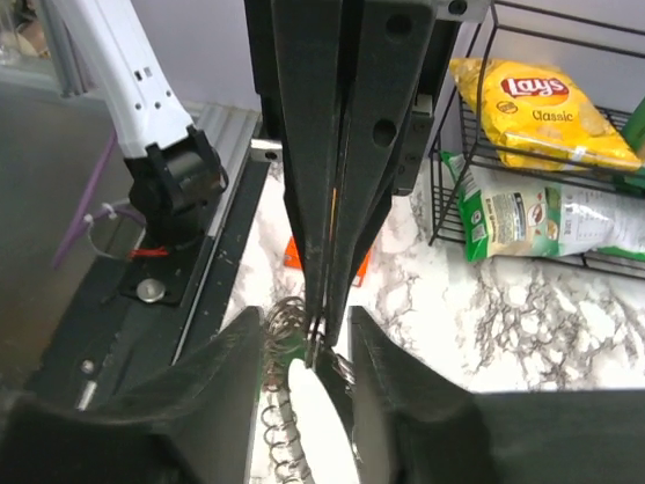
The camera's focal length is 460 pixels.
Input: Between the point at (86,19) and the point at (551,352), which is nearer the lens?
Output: The point at (86,19)
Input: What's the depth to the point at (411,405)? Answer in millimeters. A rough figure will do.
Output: Roughly 69mm
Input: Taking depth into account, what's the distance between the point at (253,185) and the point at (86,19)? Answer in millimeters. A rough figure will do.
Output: Roughly 301mm
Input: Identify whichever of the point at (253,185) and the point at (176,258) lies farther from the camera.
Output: The point at (253,185)
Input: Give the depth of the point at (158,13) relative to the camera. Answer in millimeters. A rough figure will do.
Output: Roughly 661mm
